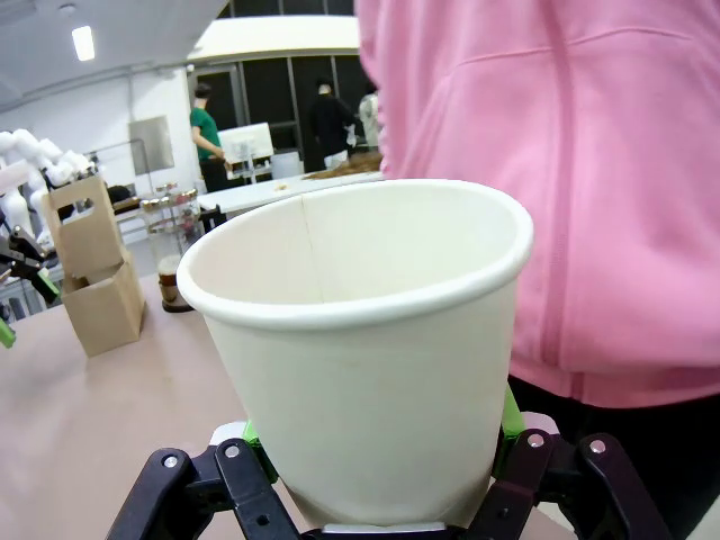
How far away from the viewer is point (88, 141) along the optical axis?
188.83 inches

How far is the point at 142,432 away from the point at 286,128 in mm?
6601

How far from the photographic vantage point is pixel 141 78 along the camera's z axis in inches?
196.34

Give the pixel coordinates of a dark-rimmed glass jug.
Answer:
[173,284]

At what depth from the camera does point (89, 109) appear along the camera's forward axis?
15.350 feet

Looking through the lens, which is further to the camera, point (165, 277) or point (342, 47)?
point (342, 47)

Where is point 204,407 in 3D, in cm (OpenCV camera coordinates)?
(-14.2, 11.8, 34.4)

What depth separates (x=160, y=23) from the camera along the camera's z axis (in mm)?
3359

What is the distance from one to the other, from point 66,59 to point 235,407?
16.773ft

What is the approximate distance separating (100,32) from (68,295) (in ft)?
13.74

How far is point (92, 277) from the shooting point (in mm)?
526

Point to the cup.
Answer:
(360, 336)

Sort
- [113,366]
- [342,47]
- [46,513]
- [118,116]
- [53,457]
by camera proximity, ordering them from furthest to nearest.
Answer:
[342,47] → [118,116] → [113,366] → [53,457] → [46,513]

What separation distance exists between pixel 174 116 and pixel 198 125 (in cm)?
226.8

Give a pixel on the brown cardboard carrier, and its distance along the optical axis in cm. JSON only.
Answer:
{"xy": [95, 270], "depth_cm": 51.3}

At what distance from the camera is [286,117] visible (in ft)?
20.55

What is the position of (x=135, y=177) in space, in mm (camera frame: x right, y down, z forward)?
(-3335, -1514, 5344)

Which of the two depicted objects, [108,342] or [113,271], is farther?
[113,271]

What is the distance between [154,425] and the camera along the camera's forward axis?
1.061 ft

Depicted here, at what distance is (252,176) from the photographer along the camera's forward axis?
4.77m
